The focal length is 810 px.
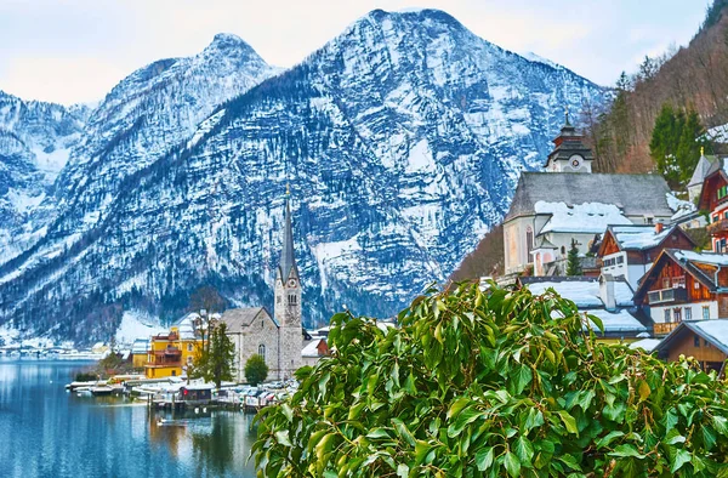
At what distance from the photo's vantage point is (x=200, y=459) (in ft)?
135

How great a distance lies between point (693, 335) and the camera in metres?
31.4

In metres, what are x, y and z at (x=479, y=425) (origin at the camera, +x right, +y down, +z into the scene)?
(0.67, 1.08, 4.72)

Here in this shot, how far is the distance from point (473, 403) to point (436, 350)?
1.94ft

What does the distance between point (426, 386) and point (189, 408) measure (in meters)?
64.9

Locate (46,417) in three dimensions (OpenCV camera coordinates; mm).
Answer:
(-24051, 13566, 61719)

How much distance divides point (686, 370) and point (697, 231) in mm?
49536

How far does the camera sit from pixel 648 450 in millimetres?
4922

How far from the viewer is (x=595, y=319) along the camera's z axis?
19.7 feet

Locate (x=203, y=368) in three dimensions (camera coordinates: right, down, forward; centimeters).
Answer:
(-1524, 1225, 7719)

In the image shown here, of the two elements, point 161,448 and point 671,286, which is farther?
point 161,448

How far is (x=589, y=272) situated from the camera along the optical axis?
5494cm

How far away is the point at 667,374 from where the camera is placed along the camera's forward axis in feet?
18.5

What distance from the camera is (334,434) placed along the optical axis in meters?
5.29

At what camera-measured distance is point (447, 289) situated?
231 inches

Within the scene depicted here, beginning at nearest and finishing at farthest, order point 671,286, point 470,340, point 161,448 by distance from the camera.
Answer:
1. point 470,340
2. point 671,286
3. point 161,448

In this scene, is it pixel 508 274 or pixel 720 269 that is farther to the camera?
pixel 508 274

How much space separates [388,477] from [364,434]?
56cm

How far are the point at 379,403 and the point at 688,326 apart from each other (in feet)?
93.3

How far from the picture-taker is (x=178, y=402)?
67812 mm

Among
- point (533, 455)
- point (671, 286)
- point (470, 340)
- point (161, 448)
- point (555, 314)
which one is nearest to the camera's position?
point (533, 455)

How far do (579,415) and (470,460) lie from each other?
88cm

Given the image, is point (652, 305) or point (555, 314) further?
point (652, 305)
